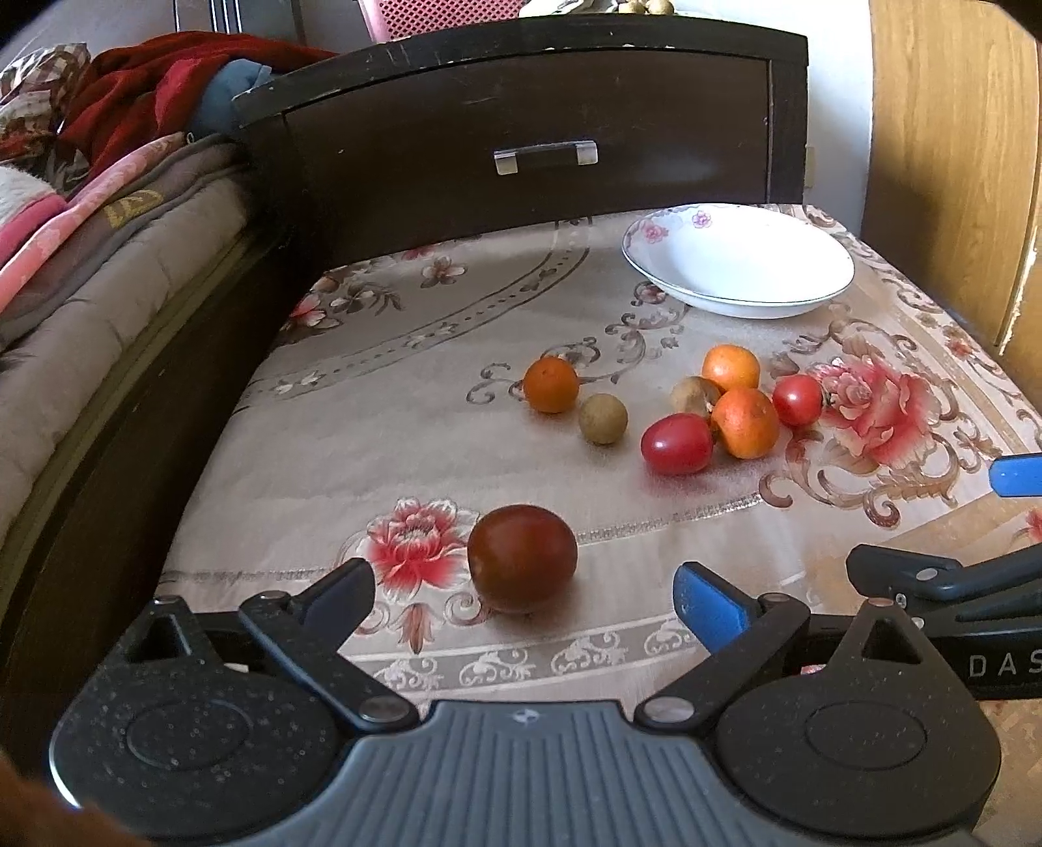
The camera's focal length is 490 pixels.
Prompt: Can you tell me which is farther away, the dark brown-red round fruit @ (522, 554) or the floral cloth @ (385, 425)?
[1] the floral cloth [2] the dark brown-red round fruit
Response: 1

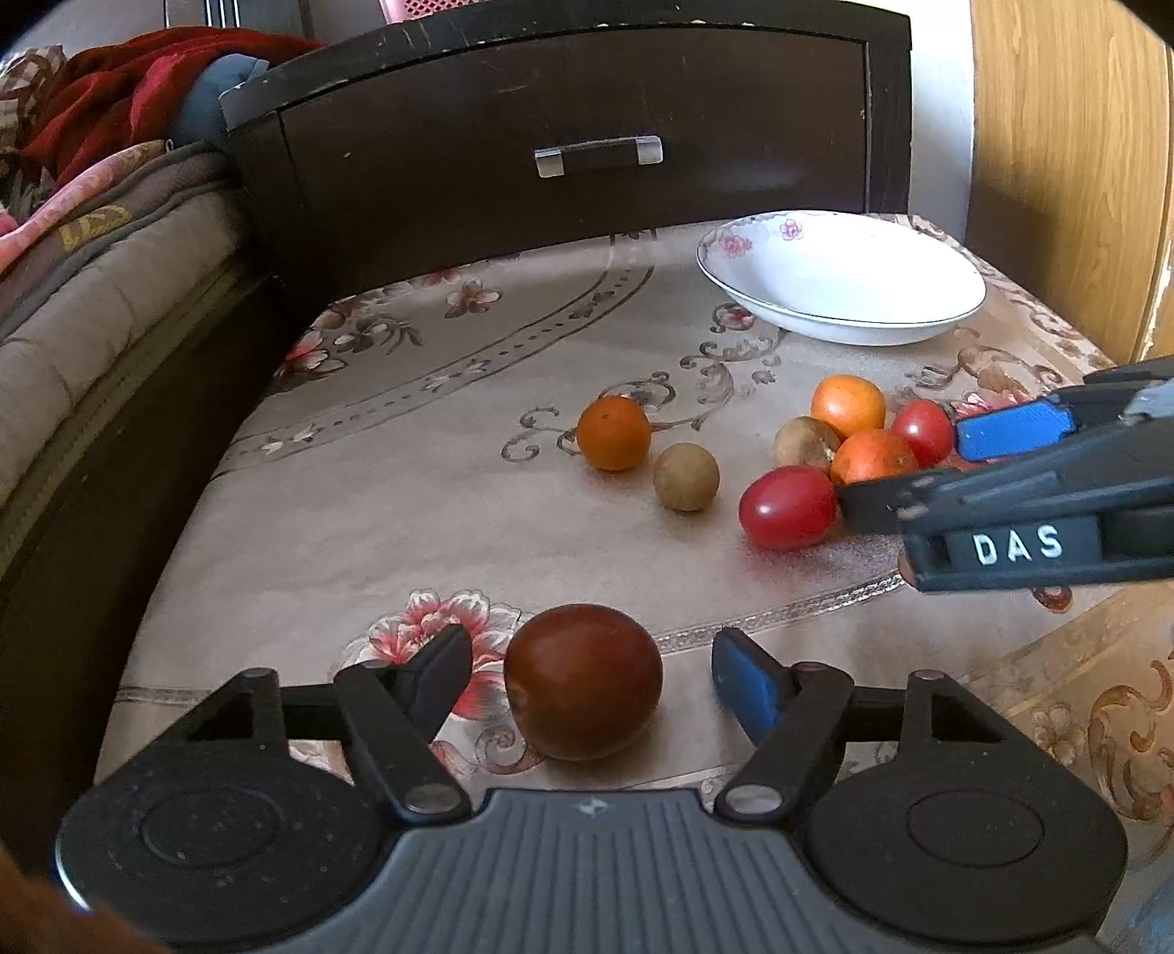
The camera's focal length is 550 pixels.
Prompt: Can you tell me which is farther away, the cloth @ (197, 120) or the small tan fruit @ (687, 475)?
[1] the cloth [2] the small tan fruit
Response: 1

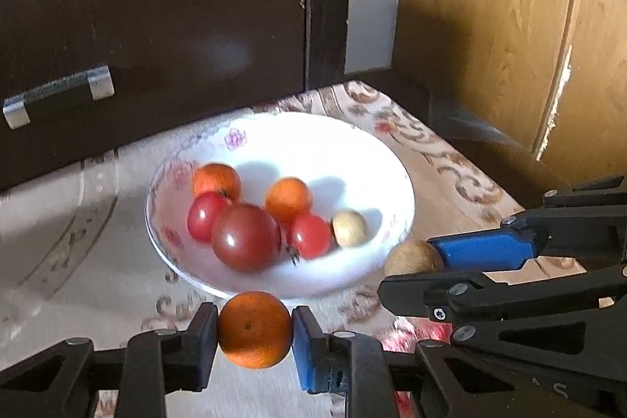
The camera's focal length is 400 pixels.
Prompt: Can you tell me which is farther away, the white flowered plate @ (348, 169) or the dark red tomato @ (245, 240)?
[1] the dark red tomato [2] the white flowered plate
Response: 2

